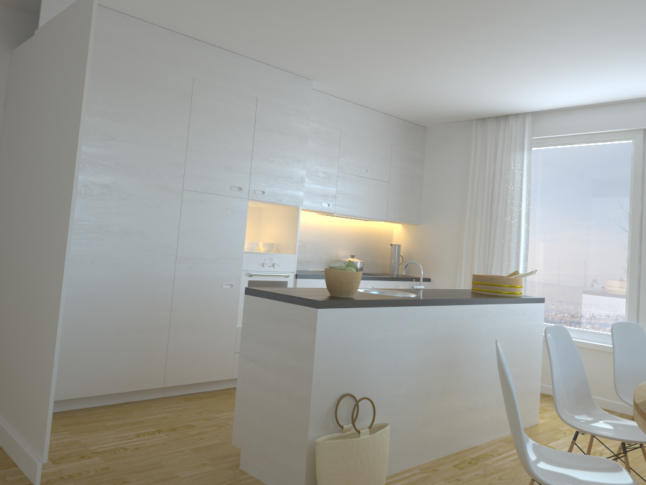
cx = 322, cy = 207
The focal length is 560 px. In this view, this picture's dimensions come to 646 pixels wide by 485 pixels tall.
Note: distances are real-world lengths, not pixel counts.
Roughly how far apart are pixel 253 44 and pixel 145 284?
196 cm

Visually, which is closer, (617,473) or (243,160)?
(617,473)

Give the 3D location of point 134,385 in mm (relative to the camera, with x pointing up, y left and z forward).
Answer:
(-1248, 1324, 3913)

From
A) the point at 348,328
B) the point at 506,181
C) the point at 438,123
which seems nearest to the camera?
the point at 348,328

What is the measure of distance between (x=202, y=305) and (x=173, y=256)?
0.46m

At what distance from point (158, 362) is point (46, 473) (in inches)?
52.3

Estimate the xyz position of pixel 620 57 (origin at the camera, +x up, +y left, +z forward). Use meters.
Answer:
(1.06, -2.11, 3.96)

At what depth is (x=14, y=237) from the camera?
3322 millimetres

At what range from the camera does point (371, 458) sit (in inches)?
107

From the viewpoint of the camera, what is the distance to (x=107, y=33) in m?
3.78

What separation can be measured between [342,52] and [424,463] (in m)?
2.90

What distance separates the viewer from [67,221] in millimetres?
2708

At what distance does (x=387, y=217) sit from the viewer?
241 inches

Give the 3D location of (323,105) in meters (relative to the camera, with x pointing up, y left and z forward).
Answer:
(1.00, -0.01, 5.45)

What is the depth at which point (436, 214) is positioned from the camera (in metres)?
6.35

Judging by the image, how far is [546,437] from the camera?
154 inches

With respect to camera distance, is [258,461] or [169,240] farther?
[169,240]

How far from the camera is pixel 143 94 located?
396 cm

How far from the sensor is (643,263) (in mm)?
4820

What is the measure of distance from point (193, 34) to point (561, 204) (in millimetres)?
3732

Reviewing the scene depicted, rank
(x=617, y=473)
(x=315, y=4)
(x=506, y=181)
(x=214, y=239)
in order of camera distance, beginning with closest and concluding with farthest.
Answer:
(x=617, y=473) < (x=315, y=4) < (x=214, y=239) < (x=506, y=181)

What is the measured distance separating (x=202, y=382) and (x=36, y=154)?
2186 mm

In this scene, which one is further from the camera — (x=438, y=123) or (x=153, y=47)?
(x=438, y=123)
